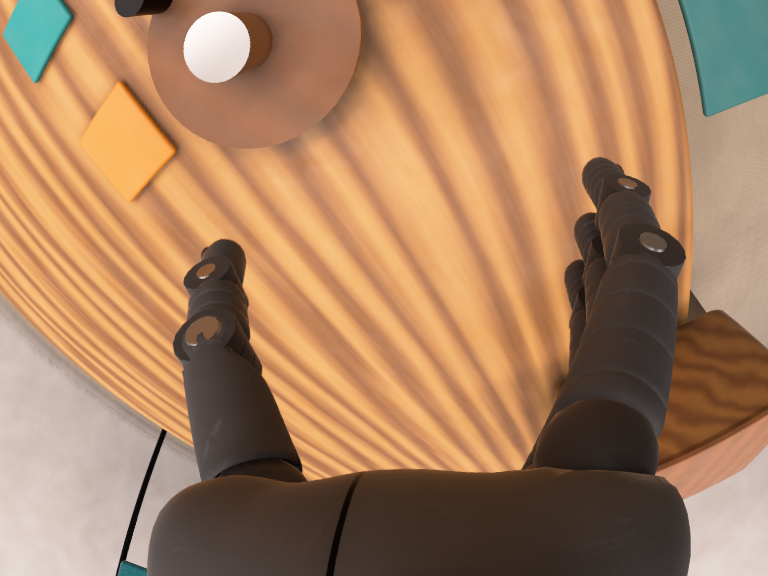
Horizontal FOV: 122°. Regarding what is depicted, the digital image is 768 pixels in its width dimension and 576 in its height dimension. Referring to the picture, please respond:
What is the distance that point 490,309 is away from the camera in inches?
14.66

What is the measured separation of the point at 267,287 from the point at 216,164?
0.141 meters

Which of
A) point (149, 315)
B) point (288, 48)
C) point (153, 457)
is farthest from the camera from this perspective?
point (153, 457)

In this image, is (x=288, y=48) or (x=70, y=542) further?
(x=70, y=542)

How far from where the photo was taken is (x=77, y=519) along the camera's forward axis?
178.6 cm

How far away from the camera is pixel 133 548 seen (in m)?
2.089

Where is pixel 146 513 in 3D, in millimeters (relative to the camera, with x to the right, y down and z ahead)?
(-2245, 2131, 2405)

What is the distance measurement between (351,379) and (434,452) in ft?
0.904

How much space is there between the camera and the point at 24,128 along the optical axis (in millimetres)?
227

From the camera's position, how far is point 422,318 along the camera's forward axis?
38.5 cm

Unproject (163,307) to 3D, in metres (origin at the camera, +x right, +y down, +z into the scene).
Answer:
(-0.278, 0.025, 0.395)

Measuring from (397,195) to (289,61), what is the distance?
13.9 centimetres

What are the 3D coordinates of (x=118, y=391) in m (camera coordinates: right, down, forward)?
(-0.537, 0.209, 0.569)

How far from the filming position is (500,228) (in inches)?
12.09

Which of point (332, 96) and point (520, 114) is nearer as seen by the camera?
point (332, 96)

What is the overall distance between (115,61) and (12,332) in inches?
137.34

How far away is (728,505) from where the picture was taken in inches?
71.36

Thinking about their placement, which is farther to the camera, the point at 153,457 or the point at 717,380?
the point at 153,457

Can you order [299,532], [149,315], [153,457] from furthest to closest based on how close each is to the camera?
[153,457] → [149,315] → [299,532]

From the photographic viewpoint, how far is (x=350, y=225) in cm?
31.3

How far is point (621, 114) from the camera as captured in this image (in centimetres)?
22.6

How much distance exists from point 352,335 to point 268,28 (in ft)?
1.046

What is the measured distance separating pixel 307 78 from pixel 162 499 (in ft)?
12.825
